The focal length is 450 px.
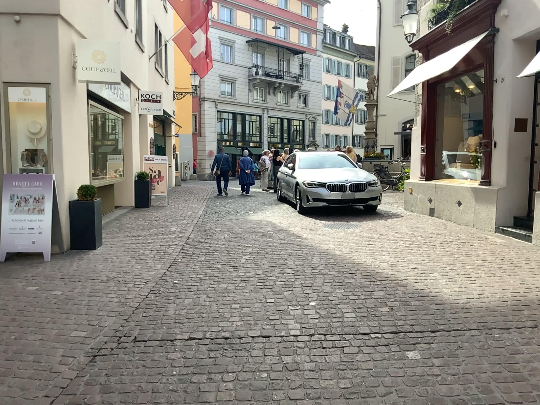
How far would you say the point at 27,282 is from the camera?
4750 mm

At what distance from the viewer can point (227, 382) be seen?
2.69m

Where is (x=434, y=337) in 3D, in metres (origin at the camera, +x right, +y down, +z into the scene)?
(1.18, 0.94, 3.14)

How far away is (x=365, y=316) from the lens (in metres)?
3.62

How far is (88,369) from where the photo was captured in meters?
2.93

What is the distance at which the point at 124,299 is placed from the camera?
14.2 ft

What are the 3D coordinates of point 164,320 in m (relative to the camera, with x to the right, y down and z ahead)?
(-0.84, 0.98, 3.75)

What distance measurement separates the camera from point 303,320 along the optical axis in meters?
3.60

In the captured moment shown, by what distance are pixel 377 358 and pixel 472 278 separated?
2.05m

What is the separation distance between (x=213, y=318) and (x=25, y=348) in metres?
1.38

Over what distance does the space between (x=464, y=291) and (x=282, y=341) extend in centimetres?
189

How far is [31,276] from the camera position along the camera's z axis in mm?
4984

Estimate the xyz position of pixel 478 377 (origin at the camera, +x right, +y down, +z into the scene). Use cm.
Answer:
(123, 101, 259)

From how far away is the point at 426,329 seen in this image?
329cm

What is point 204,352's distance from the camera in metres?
3.12
